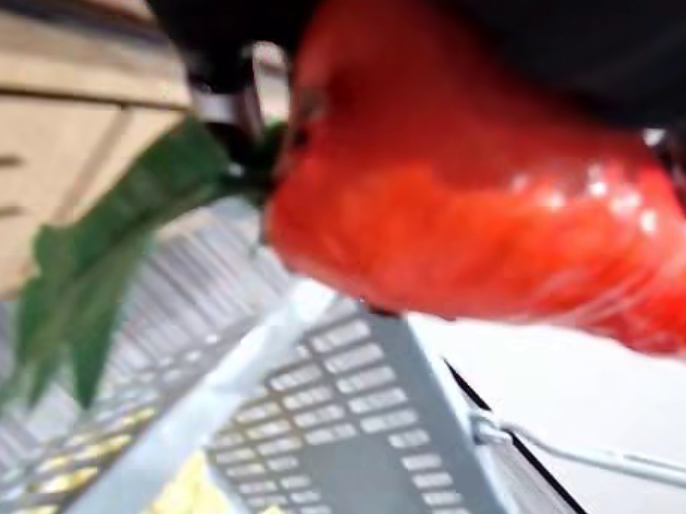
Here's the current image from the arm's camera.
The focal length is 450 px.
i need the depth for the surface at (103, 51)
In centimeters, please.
Its depth is about 37.2 cm.
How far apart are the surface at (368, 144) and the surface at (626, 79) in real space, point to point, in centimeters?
That's roughly 3.1 cm.
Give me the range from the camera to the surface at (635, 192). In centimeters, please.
The surface at (635, 192) sits about 6.8 cm away.
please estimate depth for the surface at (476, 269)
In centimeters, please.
It's roughly 6.5 cm from the lens.
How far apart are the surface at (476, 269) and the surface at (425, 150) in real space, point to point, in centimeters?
The distance is about 1.9 cm.
